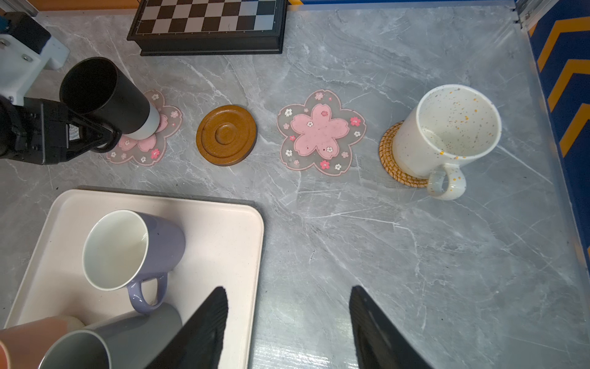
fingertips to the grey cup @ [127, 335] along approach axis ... 6.6 centimeters
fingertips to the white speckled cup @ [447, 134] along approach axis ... 23.6 centimeters
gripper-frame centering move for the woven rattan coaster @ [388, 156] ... 16.5 centimeters to the right, 3.2 centimeters down
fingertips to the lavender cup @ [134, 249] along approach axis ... 17.4 centimeters
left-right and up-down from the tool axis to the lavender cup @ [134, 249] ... 22.8 centimeters to the left, 14.2 centimeters down
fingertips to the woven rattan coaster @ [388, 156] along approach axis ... 24.8 centimeters
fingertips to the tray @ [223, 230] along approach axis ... 19.8 centimeters
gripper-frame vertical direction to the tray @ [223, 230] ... down
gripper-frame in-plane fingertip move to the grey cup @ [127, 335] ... 16.8 centimeters to the left, 15.1 centimeters down
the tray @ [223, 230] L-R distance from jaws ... 9.8 centimeters to the left
